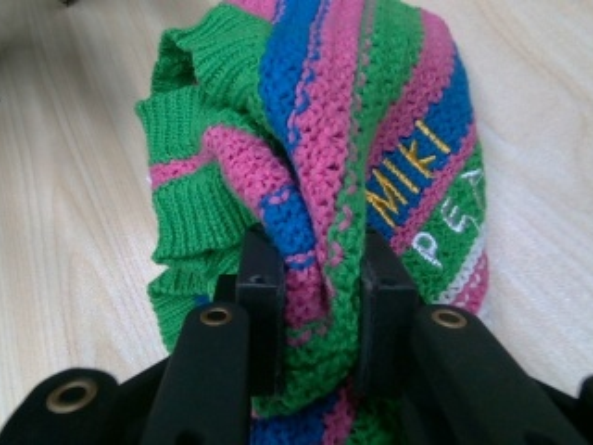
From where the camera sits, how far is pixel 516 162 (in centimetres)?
13.8

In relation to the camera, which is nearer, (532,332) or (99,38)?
(532,332)

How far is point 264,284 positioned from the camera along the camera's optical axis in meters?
0.07

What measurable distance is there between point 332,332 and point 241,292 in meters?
0.02

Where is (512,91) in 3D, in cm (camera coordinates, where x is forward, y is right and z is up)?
(14.8, 7.6, 4.6)

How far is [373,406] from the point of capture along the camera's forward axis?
0.281ft

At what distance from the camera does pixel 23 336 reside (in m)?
0.15

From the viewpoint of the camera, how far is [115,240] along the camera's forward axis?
163 millimetres

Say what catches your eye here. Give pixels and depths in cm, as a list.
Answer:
- knit (358, 158): 8.8 cm

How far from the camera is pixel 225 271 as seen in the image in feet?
0.36

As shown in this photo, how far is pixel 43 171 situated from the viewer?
18.8cm

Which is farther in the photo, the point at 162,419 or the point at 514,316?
the point at 514,316

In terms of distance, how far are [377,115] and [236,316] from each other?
56mm

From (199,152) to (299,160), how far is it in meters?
0.04

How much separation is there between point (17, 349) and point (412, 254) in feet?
0.51

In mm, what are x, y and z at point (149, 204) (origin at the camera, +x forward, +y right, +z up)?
(166, -62, 7)

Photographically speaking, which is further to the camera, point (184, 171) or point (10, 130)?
point (10, 130)

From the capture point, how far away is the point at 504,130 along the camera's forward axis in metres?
0.14
